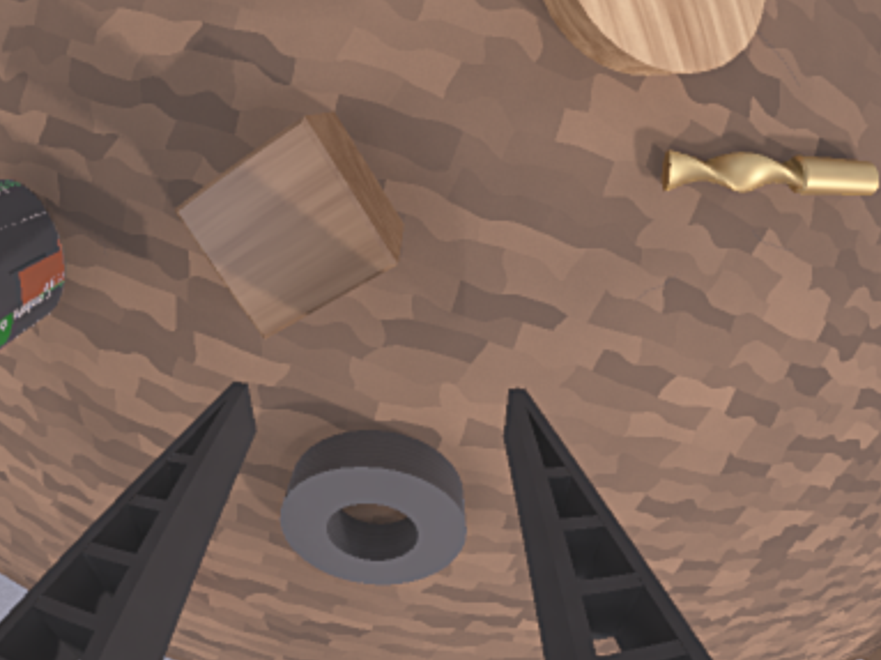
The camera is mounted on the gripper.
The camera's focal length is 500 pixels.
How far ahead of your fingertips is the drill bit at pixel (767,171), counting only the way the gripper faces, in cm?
4

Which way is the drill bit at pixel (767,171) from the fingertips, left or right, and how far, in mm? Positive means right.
112

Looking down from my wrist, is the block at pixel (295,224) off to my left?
Yep.

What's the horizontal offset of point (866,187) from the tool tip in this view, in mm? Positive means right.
159

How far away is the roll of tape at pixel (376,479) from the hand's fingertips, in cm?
5

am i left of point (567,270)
Yep.

